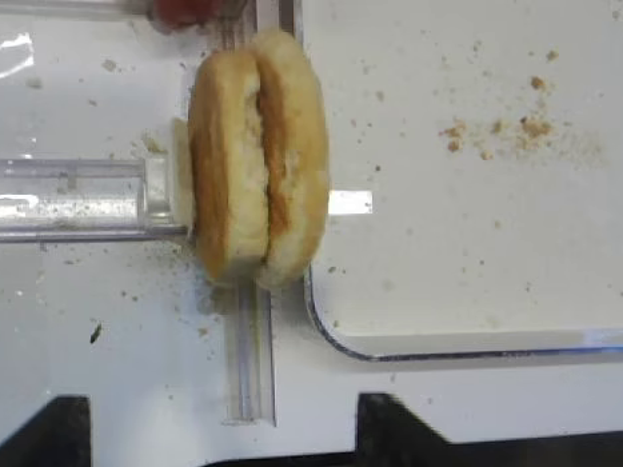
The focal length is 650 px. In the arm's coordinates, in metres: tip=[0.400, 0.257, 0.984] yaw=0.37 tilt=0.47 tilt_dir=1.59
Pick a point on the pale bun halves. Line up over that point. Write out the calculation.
Pale bun halves: pixel (256, 156)
Where the gripper would land: (151, 378)
Gap right in the image ≈ 0.028 m
Gap up in the image ≈ 0.078 m
Image right, in the arm's axes = (cos(yaw), sin(yaw)) = (cos(0.37), sin(0.37)) = (0.932, 0.362)
Image up, in the arm's axes = (-sin(yaw), cos(yaw)) = (-0.362, 0.932)
Move = gap right × image right + gap up × image up = 0.028 × (0.932, 0.362) + 0.078 × (-0.362, 0.932) = (-0.002, 0.083) m
Target = tip + move = (0.400, 0.257) + (-0.002, 0.083) = (0.398, 0.340) m
Length of the move = √((-0.002)² + 0.083²) = 0.083 m
Already lined up (within 0.02 m)? 0.083 ≥ 0.02, so no
